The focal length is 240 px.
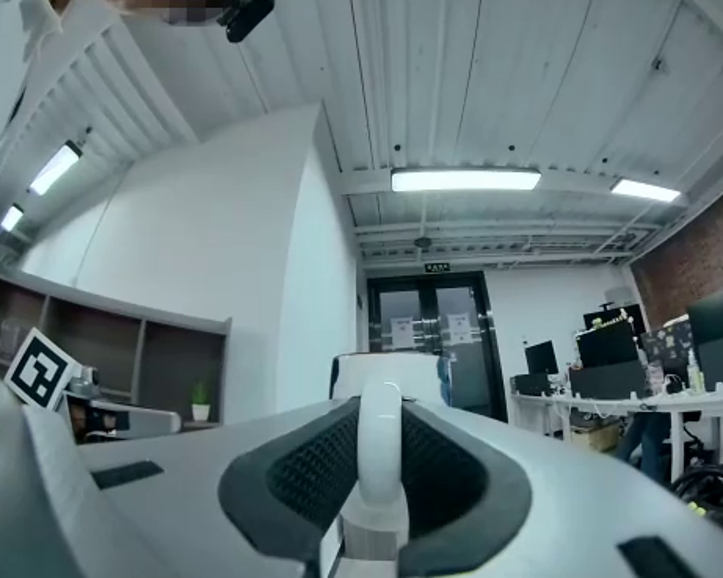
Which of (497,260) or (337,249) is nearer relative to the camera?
(337,249)

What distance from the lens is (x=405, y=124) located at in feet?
5.090

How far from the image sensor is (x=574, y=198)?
2051mm

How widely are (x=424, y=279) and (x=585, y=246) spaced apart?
2.754 m

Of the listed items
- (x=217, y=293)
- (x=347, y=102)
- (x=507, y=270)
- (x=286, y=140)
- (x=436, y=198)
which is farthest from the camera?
(x=507, y=270)

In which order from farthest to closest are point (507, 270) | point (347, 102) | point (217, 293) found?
point (507, 270) → point (347, 102) → point (217, 293)

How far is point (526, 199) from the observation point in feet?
7.186

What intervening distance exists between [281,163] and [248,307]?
0.802m

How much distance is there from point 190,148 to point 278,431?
2.216 m

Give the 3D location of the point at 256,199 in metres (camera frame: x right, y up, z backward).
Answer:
(-0.528, 0.437, -1.094)

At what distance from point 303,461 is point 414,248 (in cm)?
334.4

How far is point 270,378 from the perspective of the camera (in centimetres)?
77.2

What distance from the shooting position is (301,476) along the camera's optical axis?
0.226 ft

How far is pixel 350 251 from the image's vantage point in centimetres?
236.1

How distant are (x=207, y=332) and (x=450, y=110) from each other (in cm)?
197.0

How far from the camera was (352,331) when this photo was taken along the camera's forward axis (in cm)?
210.9

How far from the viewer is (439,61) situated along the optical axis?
92.0 centimetres

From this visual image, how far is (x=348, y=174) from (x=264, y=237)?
132.3cm

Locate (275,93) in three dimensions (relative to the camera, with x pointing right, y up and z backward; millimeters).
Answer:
(-628, 1339, -1311)

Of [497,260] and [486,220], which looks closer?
[486,220]

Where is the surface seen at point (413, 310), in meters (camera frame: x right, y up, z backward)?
(0.786, -0.341, -3.550)

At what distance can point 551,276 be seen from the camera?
3.156 meters

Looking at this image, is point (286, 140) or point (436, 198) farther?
point (436, 198)
